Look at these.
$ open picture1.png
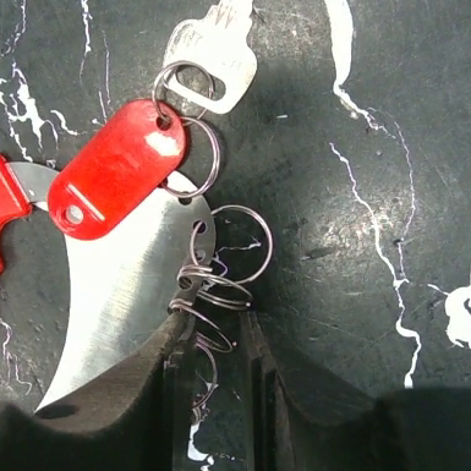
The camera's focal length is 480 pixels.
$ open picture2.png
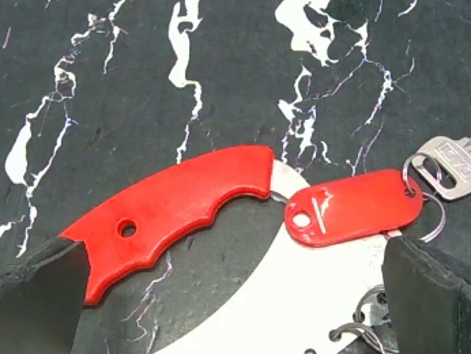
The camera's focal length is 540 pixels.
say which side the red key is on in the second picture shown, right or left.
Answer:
Right.
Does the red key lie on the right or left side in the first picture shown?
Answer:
Left.
